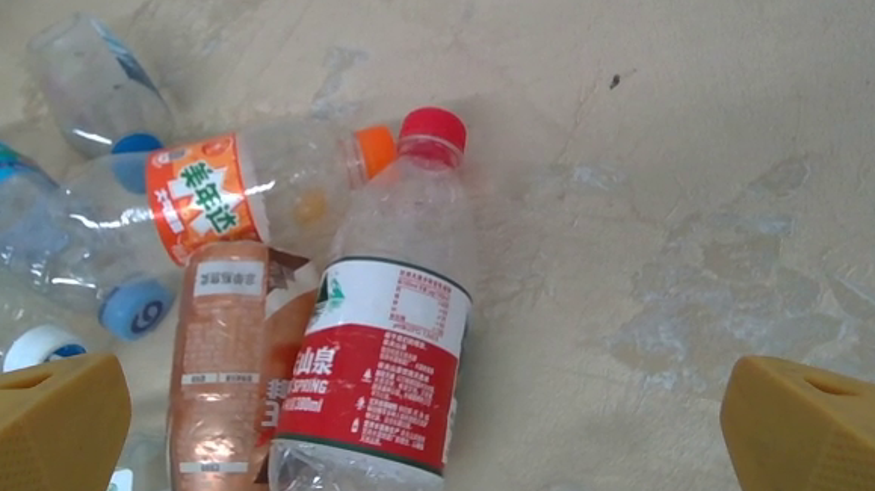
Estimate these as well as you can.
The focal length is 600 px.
Measured from the fingertips, the orange-labelled bottle located at [242, 195] is 19.0 cm away.
For the fingertips to be even with the brown-labelled bottle located at [219, 384], the arm must advance 9.4 cm.
Horizontally, the brown-labelled bottle located at [219, 384] is offset from the gripper to the left.
In the gripper frame, the vertical correction needed to align with the brown-labelled bottle located at [219, 384] is 10.1 cm down.
